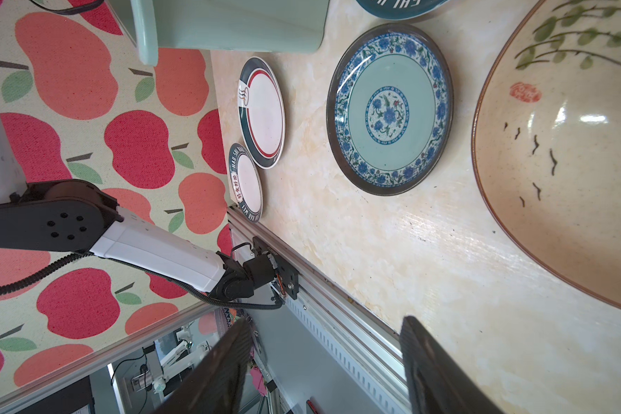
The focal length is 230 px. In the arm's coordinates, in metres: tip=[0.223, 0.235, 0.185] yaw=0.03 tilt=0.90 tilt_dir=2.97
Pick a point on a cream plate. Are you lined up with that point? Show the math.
Cream plate: pixel (565, 137)
Going straight down, the gripper lands at: (480, 216)
Error right in the image ≈ 0.039 m
Error up in the image ≈ 0.064 m
Image right, in the arm's axes = (cos(yaw), sin(yaw)) = (cos(0.03), sin(0.03)) = (1.000, 0.030)
Image up, in the arm's axes = (-sin(yaw), cos(yaw)) = (-0.030, 1.000)
Move = error right × image right + error up × image up = 0.039 × (1.000, 0.030) + 0.064 × (-0.030, 1.000) = (0.037, 0.065) m
Target = tip + move = (0.223, 0.235) + (0.037, 0.065) = (0.260, 0.300) m
Distance to move = √(0.037² + 0.065²) = 0.075 m
Lined up (within 0.02 m)? 0.075 ≥ 0.02, so no
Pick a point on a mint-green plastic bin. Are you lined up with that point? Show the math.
Mint-green plastic bin: pixel (261, 23)
Going straight down, the gripper lands at: (480, 216)
Error right in the image ≈ -0.191 m
Error up in the image ≈ 0.159 m
Image right, in the arm's axes = (cos(yaw), sin(yaw)) = (cos(0.03), sin(0.03)) = (1.000, 0.030)
Image up, in the arm's axes = (-sin(yaw), cos(yaw)) = (-0.030, 1.000)
Move = error right × image right + error up × image up = -0.191 × (1.000, 0.030) + 0.159 × (-0.030, 1.000) = (-0.196, 0.153) m
Target = tip + move = (0.223, 0.235) + (-0.196, 0.153) = (0.027, 0.388) m
Distance to move = √((-0.196)² + 0.153²) = 0.249 m
Lined up (within 0.02 m)? 0.249 ≥ 0.02, so no
